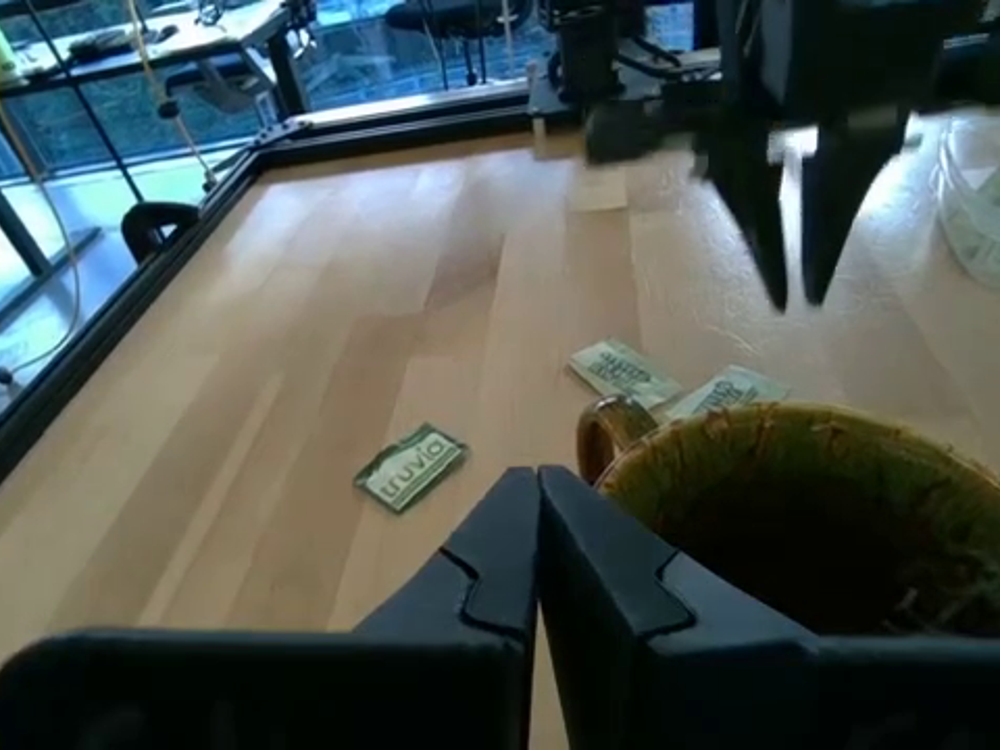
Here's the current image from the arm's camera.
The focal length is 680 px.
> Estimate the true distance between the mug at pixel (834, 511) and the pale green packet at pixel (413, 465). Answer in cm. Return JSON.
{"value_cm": 21.5}
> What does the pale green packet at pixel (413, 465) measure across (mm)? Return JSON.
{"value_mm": 52}
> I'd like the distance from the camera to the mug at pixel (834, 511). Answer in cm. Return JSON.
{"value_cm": 18.1}
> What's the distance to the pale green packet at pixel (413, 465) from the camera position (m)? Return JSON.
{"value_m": 0.355}
